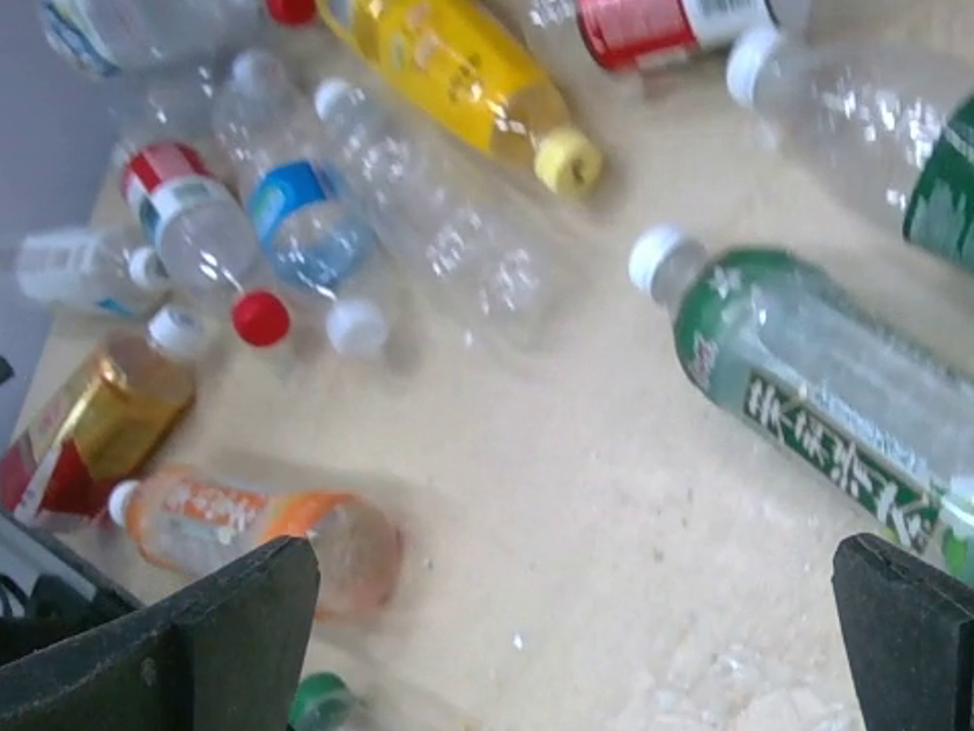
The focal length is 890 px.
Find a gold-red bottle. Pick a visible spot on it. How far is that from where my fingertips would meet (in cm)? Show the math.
Where the fingertips would meet: at (573, 551), depth ≈ 15.0 cm
Gold-red bottle: at (99, 427), depth ≈ 57.1 cm
Ahead = object depth − fingertip depth = 57.1 − 15.0 = 42.1 cm
Right of the fingertips ≈ -31.3 cm
Down from the fingertips ≈ -3.5 cm
Distance = √(ahead² + right² + down²) = √(42.1² + (-31.3)² + (-3.5)²) = 52.6 cm
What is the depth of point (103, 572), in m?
0.633
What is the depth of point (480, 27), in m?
0.448
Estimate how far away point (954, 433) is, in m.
0.267
